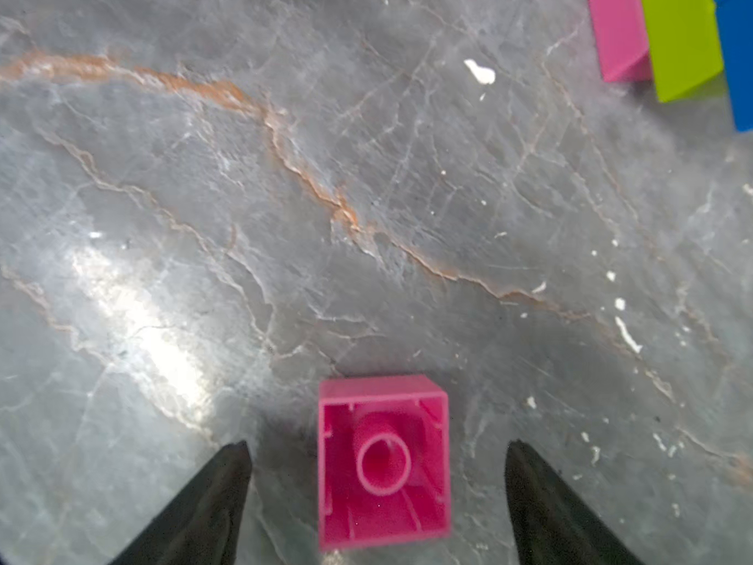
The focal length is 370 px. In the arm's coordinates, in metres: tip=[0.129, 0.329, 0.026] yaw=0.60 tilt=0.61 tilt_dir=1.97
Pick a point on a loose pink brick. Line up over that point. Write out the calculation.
Loose pink brick: pixel (385, 463)
Spot straight below the gripper: (381, 462)
Error right in the picture ≈ 0.001 m
Error up in the picture ≈ 0.001 m
Picture right, in the arm's axes = (cos(yaw), sin(yaw)) = (cos(0.60), sin(0.60)) = (0.825, 0.565)
Picture up, in the arm's axes = (-sin(yaw), cos(yaw)) = (-0.565, 0.825)
Move = error right × picture right + error up × picture up = 0.001 × (0.825, 0.565) + 0.001 × (-0.565, 0.825) = (0.000, 0.001) m
Target = tip + move = (0.129, 0.329) + (0.000, 0.001) = (0.129, 0.330) m
Distance to move = √(0.000² + 0.001²) = 0.001 m
Lined up before the move (within 0.02 m)? 0.001 < 0.02, so yes
